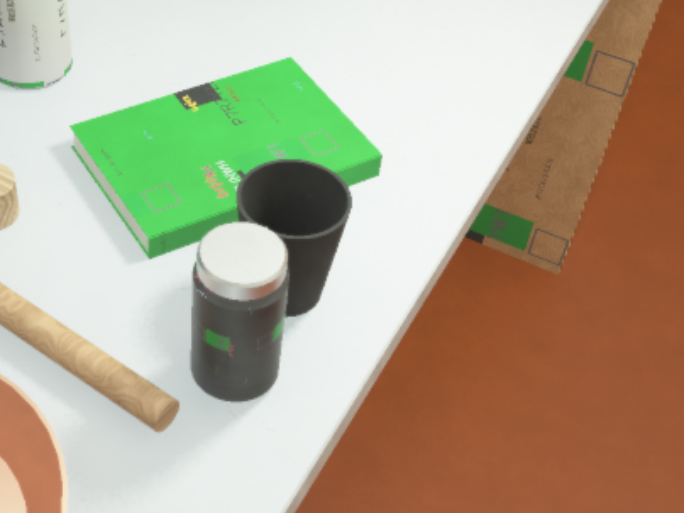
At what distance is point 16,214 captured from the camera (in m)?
0.862

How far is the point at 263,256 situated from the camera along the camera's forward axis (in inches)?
27.70

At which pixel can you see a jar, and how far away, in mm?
[237,310], 697 mm

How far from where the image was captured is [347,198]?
0.788 metres

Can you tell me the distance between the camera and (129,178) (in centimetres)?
87.9

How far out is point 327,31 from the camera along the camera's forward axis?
42.40 inches

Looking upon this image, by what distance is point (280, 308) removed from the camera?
0.718 metres

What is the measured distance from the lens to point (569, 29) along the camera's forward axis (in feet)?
3.664

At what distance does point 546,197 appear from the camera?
2.000m
